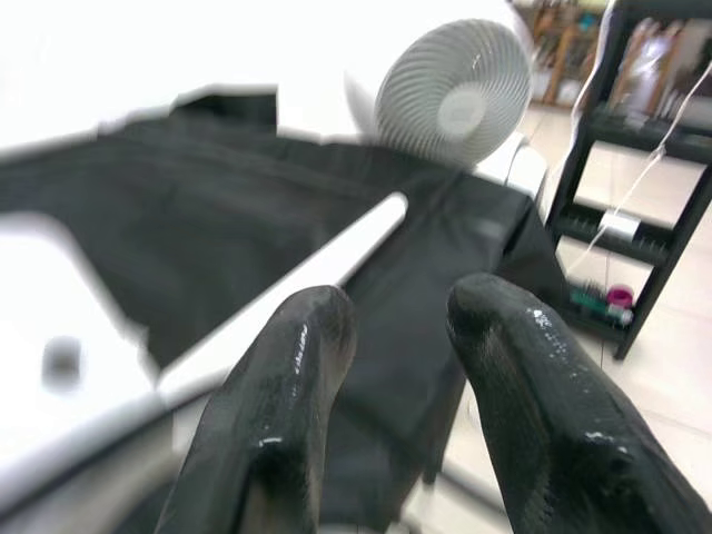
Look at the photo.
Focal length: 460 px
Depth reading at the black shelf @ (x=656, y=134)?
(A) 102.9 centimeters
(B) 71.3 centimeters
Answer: (A)
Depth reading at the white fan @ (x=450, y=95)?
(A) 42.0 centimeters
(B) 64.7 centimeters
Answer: (B)
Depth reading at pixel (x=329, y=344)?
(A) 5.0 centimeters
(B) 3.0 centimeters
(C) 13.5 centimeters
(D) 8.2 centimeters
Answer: (D)
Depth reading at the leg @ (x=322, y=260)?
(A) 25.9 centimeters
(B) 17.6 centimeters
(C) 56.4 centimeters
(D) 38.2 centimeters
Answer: (D)
